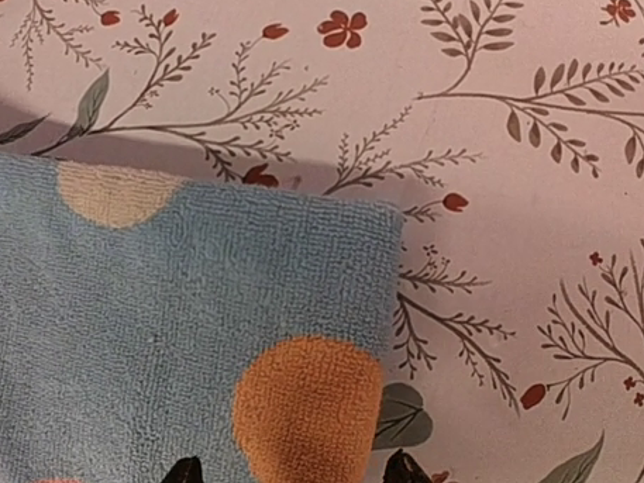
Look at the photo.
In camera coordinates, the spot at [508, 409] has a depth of 12.5 cm.
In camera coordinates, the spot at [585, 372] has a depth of 12.4 cm.
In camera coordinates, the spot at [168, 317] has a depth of 12.3 cm.
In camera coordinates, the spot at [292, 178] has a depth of 14.3 cm.
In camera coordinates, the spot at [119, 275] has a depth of 12.6 cm.
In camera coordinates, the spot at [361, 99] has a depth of 14.5 cm.
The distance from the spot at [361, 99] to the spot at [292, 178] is 3.3 cm.
